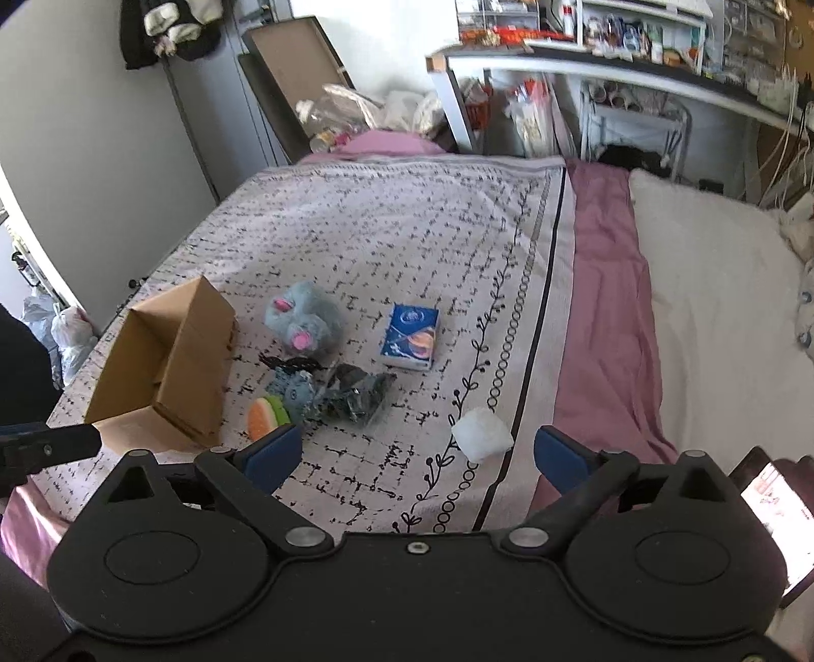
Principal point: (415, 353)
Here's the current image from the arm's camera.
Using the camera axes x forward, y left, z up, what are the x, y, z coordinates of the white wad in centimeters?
(32.2, -5.6, -8.6)
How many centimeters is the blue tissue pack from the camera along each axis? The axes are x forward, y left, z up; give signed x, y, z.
(40.9, 0.8, -0.7)
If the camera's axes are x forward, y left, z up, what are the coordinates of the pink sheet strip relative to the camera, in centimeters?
(40.7, -22.0, 3.5)
